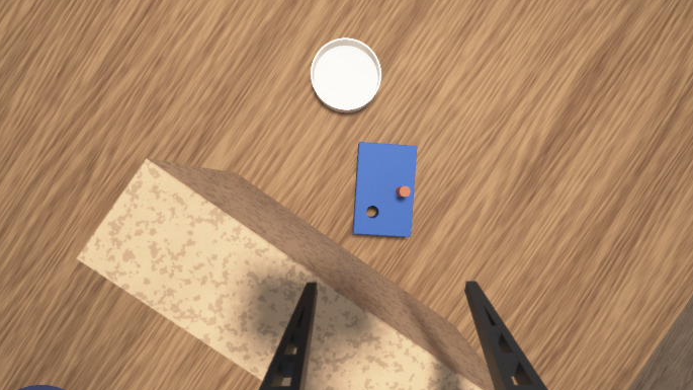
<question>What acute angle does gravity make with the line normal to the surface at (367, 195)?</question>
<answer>0 deg</answer>
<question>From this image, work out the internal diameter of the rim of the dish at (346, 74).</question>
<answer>6 centimetres</answer>
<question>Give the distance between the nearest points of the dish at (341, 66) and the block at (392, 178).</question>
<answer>3 centimetres</answer>
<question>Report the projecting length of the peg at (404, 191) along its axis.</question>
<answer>2 centimetres</answer>
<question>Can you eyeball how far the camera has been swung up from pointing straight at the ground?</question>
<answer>1 deg</answer>
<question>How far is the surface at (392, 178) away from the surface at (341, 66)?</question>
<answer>11 centimetres</answer>
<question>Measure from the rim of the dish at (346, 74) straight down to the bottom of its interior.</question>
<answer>1 centimetre</answer>
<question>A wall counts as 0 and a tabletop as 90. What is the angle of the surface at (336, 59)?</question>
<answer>90 deg</answer>
